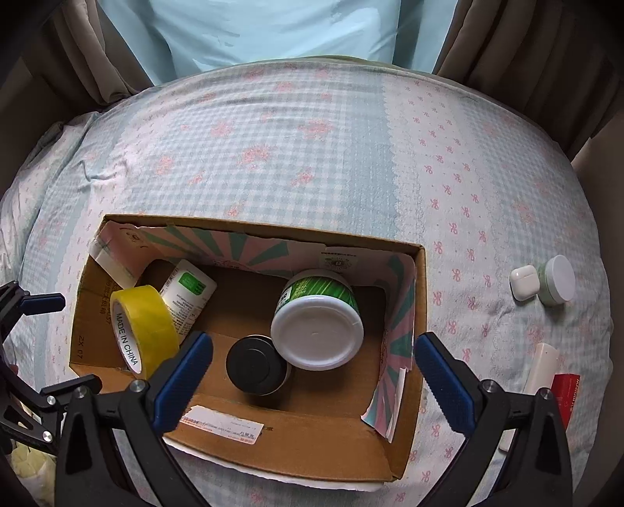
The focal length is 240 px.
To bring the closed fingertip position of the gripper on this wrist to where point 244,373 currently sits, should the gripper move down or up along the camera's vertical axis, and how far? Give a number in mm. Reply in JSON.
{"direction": "down", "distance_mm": 54}

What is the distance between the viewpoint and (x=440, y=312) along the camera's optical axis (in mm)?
234

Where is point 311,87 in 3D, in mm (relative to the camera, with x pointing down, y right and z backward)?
(-350, -4, -387)

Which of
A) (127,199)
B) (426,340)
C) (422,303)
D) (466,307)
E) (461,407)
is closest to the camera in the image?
(461,407)

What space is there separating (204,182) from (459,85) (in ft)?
2.04

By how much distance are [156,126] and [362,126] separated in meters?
0.43

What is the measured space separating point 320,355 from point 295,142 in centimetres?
29.5

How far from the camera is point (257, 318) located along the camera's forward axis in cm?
23.8

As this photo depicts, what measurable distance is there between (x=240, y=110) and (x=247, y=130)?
7.3cm

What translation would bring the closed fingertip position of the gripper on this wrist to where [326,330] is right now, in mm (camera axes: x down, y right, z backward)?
(12, 8, -43)

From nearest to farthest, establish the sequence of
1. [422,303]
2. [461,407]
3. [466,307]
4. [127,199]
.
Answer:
[461,407] < [422,303] < [466,307] < [127,199]

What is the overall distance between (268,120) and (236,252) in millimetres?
273

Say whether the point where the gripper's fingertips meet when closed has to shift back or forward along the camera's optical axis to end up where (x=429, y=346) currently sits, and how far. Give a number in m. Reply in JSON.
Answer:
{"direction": "back", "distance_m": 0.032}

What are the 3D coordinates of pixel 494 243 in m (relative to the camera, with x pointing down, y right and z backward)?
(-0.027, 0.246, -0.257)

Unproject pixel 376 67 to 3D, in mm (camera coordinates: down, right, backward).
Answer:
(-461, 149, -410)

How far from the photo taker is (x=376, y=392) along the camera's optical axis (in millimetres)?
200

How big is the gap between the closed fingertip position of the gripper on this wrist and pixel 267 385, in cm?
8.6

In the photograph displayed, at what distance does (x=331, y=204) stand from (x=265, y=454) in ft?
0.87

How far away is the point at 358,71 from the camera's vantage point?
410mm

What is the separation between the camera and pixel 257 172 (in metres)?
0.31

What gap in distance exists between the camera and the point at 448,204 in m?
0.28

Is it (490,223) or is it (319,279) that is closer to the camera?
(319,279)

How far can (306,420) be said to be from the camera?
193 mm

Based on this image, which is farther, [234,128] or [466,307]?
[234,128]

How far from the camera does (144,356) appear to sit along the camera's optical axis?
0.498ft

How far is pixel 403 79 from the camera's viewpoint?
0.40 m
